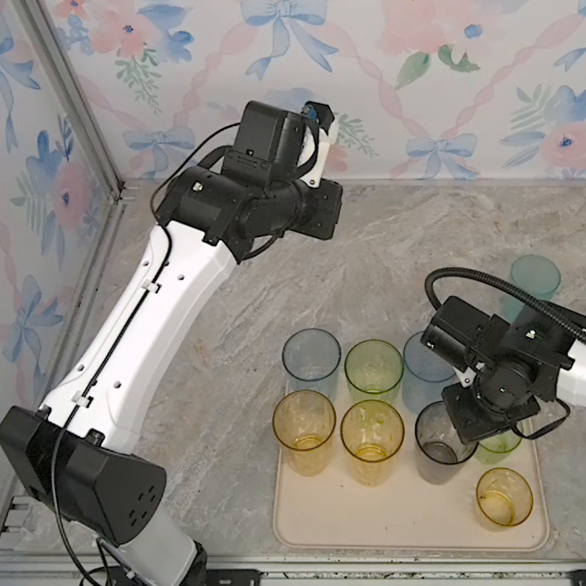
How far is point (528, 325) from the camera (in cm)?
54.9
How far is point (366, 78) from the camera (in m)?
1.098
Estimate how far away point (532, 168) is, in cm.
127.3
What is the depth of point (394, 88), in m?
1.121
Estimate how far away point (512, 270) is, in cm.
97.0
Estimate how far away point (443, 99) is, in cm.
113.5
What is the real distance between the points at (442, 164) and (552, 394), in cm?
78.8
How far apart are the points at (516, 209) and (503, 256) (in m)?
0.129
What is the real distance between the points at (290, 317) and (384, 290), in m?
0.178
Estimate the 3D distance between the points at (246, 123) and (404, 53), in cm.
59.2
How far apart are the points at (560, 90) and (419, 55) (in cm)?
28.5
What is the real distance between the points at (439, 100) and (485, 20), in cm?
17.5
